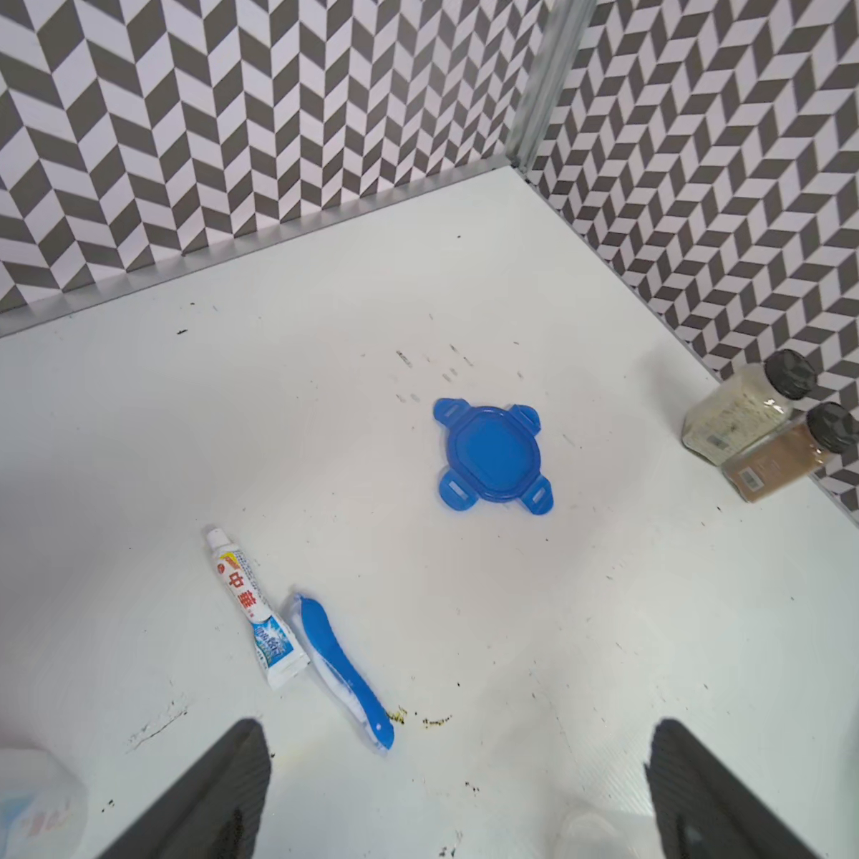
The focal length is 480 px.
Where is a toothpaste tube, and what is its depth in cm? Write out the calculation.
Position in the image: (282, 657)
Opposite edges: (217, 528), (292, 677)
Span in pixels = √((292 - 217)² + (677 - 528)²) = 167 px
Physical span ≈ 10.6 cm
Depth = focal length · physical span / span in pixels = 480 · 10.6 / 167 = 30.5 cm
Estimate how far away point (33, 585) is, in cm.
29.1
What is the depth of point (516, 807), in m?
0.312
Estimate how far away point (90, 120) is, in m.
0.324
